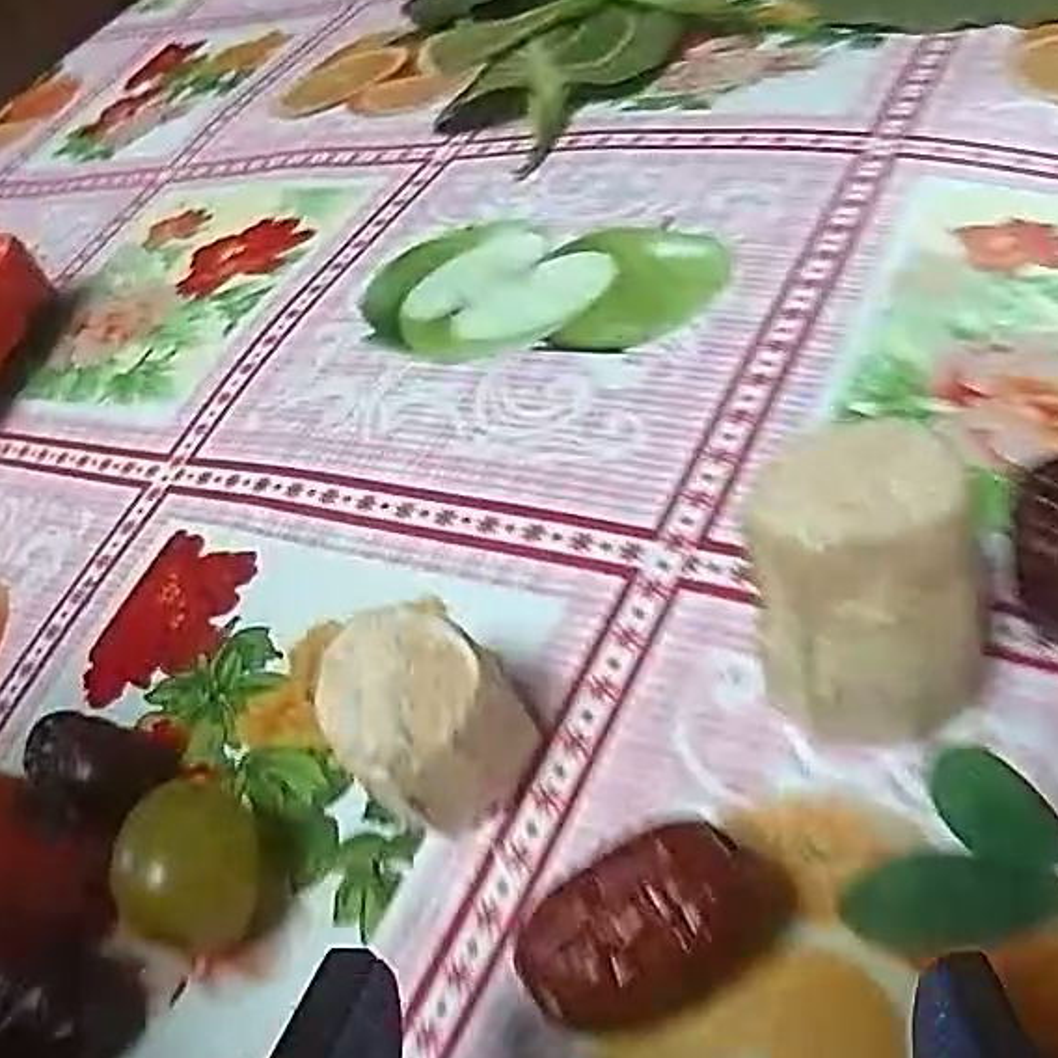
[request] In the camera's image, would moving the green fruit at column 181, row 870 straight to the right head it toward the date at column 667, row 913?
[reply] yes
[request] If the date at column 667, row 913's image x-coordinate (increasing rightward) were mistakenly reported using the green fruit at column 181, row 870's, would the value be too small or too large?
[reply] too small
